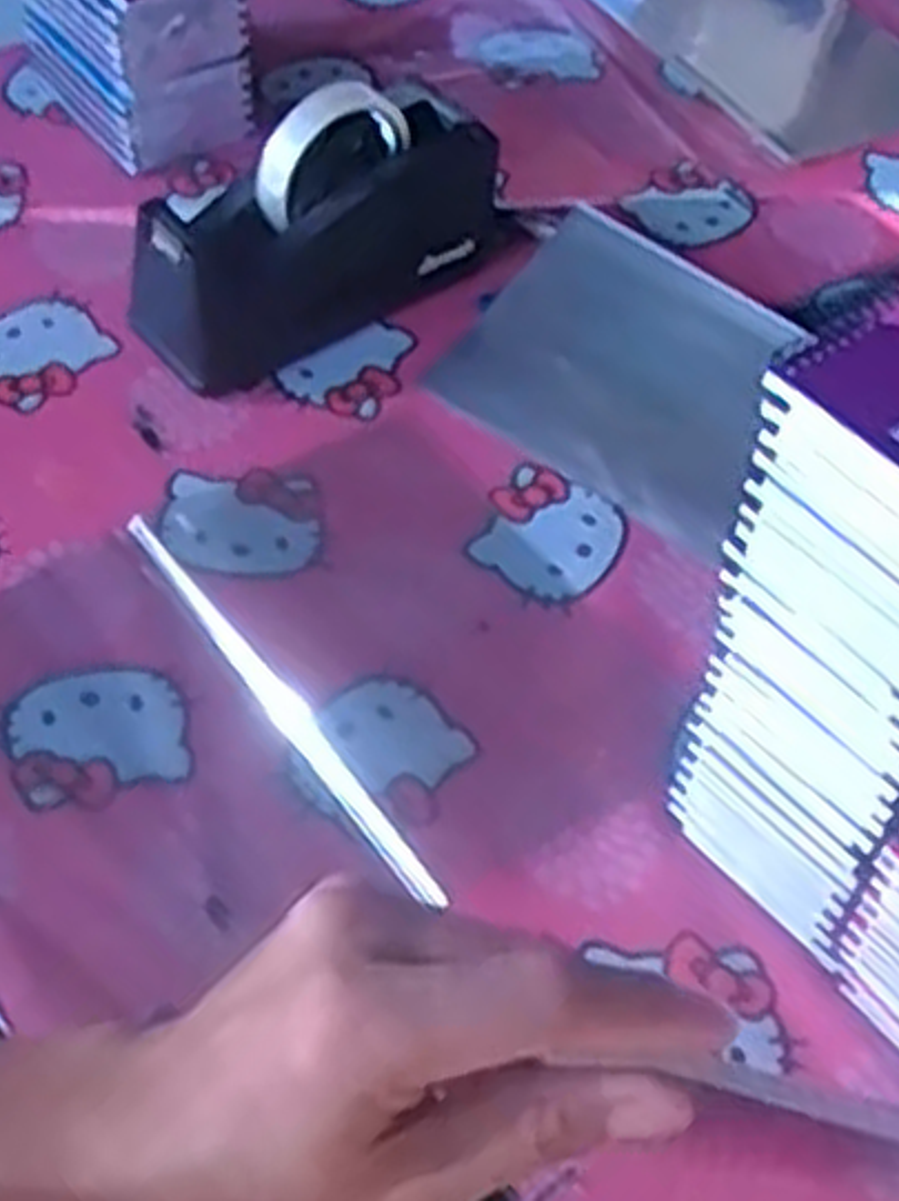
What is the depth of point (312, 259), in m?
0.780
